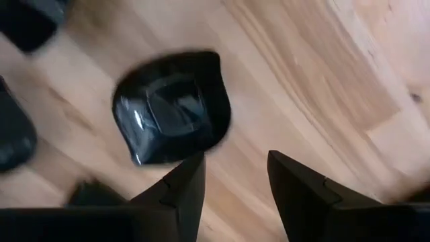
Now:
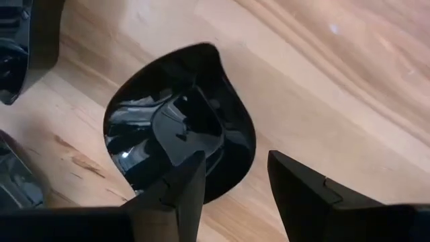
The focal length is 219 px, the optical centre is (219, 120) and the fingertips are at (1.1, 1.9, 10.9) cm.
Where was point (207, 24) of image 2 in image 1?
[213, 34]
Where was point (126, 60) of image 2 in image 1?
[137, 40]
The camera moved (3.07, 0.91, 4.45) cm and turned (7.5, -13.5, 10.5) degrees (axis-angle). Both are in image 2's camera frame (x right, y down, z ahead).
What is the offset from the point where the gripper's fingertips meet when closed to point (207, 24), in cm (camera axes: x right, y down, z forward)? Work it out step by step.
Same point in image 1: (213, 34)
Lens distortion: small
With the camera's turn undone = (213, 34) rotated by (-7.5, 13.5, -10.5) degrees = (251, 62)
Parallax in x = 251 - 207 = 44 px
Pixels from centre = 251 - 219 = 32 px
Depth = (focal length * move right - pixels from centre * move ahead) / parallax = (219 * 3.07 - 32 * 4.45) / 44 = (672.33 - 142.4) / 44 = 529.93 / 44 = 12.0 cm
Right of the camera = (x - centre x) * depth / focal length = (207 - 219) * 12.0 / 219 = -0.7 cm
Down from the camera = (y - centre y) * depth / focal length = (24 - 120) * 12.0 / 219 = -5.3 cm
Offset = (right, down, depth) - fingertips = (-0.7, -5.3, 12.0) - (1.1, 1.9, 10.9) = (-1.8, -7.2, 1.1) cm
Between the fingers? no
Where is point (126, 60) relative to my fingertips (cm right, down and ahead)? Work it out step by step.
Same point in image 1: (137, 40)
Lens distortion: small
With the camera's turn undone = (137, 40) rotated by (-7.5, 13.5, -10.5) degrees = (184, 85)
Parallax in x = 184 - 126 = 58 px
Pixels from centre = 184 - 219 = -35 px
Depth = (focal length * move right - pixels from centre * move ahead) / parallax = (219 * 3.07 - (-35) * 4.45) / 58 = (672.33 - (-155.75)) / 58 = 828.08 / 58 = 14.3 cm
Right of the camera = (x - centre x) * depth / focal length = (126 - 219) * 14.3 / 219 = -6.1 cm
Down from the camera = (y - centre y) * depth / focal length = (60 - 120) * 14.3 / 219 = -3.9 cm
Offset = (right, down, depth) - fingertips = (-6.1, -3.9, 14.3) - (1.1, 1.9, 10.9) = (-7.2, -5.8, 3.4) cm
Between the fingers? no
